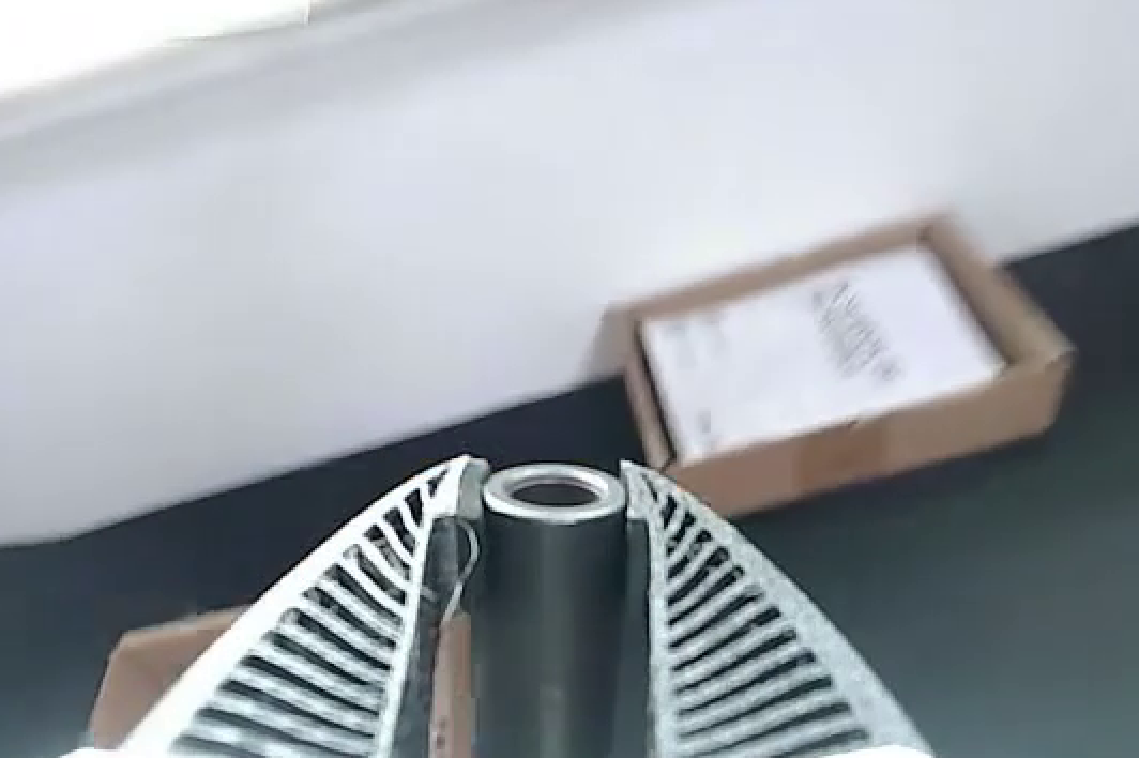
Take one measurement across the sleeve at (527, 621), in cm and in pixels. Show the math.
True size ≈ 1.9 cm
Endpoints: (473, 617), (621, 629)
Apparent size = sqrt((621 - 473)^2 + (629 - 617)^2) = 148 px
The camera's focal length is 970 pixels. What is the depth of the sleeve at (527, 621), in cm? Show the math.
Depth = focal length * true size / apparent size = 970 * 1.9 / 148 = 12.5 cm
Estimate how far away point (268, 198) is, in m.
0.434
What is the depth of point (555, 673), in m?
0.122
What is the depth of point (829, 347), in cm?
46.7
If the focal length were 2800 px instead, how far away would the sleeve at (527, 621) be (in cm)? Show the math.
Depth = focal length * true size / apparent size = 2800 * 1.9 / 148 = 35.9 cm
